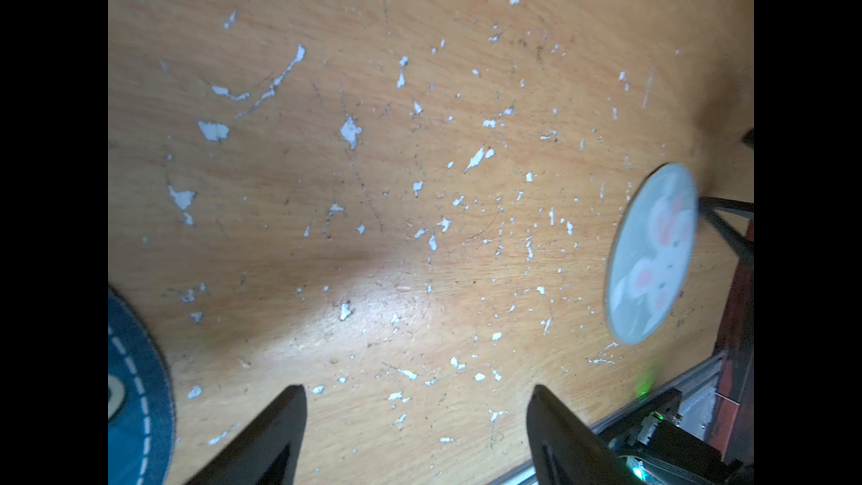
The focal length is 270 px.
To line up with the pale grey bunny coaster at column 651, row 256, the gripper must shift right.
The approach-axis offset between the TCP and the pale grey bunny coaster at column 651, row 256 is 18.0 cm.
